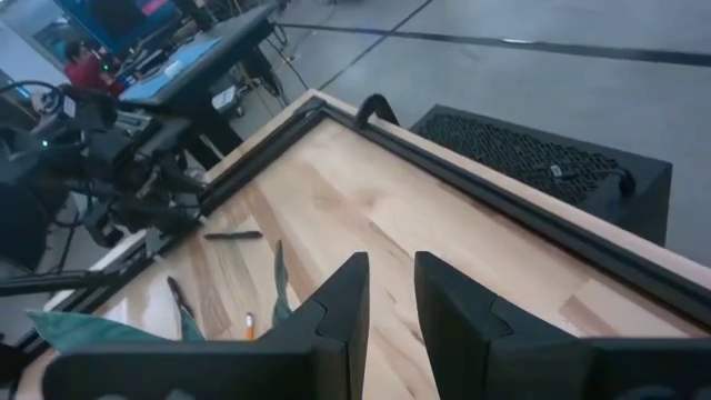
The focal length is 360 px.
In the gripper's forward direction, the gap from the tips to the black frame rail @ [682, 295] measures 12.1 centimetres.
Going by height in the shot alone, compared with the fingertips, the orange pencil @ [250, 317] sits lower.
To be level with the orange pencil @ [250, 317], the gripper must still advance 28.1 centimetres.
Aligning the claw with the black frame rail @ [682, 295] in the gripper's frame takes 22.2 centimetres right and 9.7 centimetres down.
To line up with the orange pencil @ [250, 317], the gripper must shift left.
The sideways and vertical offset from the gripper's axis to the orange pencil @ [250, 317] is 14.9 centimetres left and 24.2 centimetres down.
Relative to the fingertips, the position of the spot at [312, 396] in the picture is lower.
